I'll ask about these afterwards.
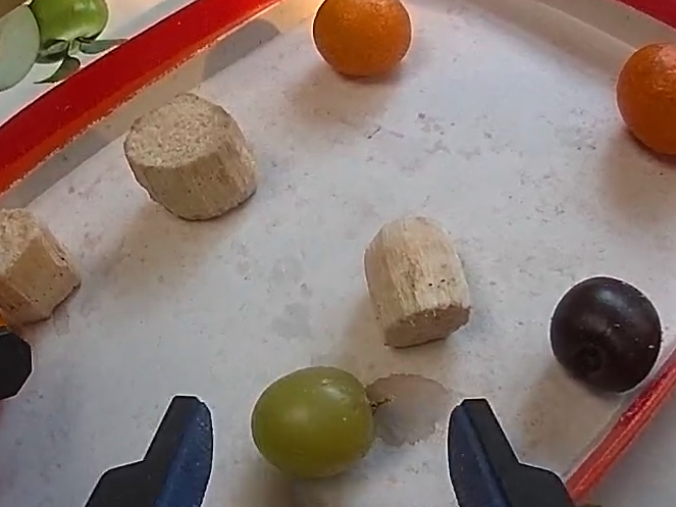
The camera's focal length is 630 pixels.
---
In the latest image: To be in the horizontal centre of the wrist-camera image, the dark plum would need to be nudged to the left.
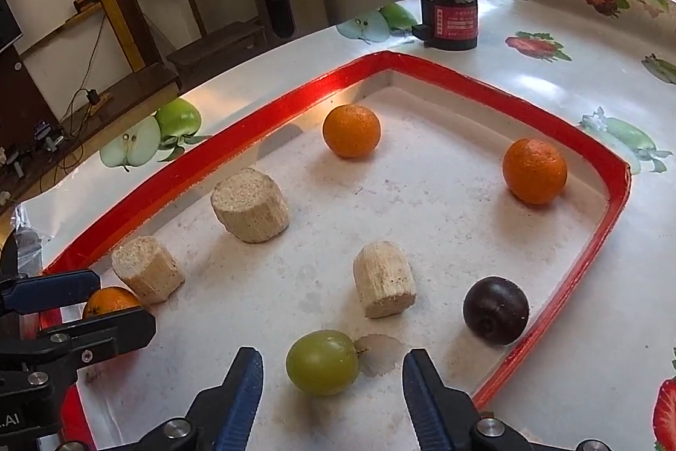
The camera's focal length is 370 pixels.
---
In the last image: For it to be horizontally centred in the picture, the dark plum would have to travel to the left.
